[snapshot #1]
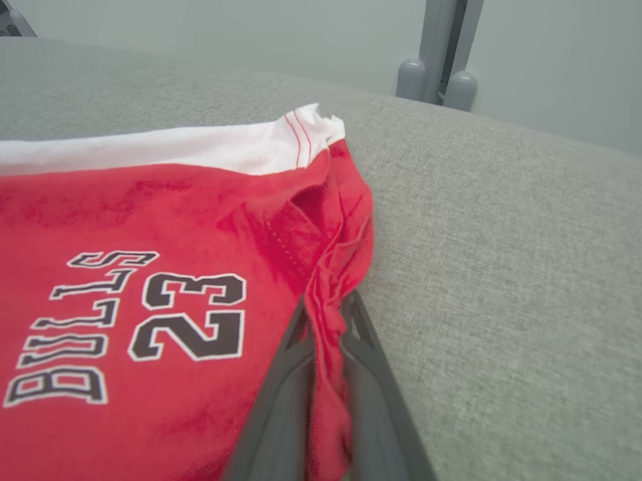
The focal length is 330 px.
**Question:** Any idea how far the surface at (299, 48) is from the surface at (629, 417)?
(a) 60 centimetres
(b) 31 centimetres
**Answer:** a

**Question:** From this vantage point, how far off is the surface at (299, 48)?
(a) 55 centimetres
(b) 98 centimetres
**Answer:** a

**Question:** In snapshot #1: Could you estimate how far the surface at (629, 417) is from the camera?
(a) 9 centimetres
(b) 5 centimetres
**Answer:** a

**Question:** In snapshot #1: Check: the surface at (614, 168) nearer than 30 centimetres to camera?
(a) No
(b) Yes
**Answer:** b

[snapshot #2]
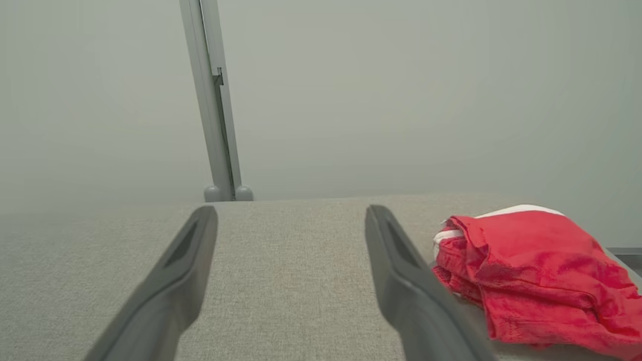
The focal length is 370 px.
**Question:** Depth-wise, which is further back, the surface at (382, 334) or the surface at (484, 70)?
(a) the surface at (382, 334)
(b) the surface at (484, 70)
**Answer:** b

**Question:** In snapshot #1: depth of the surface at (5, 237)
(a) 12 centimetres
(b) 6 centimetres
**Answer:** a

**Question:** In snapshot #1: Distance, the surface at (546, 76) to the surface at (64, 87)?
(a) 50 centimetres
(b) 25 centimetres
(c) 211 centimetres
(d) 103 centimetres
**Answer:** a

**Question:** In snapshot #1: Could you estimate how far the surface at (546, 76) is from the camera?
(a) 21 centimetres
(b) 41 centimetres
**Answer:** b

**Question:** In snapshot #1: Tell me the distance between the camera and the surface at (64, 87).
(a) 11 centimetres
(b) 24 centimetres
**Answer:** b

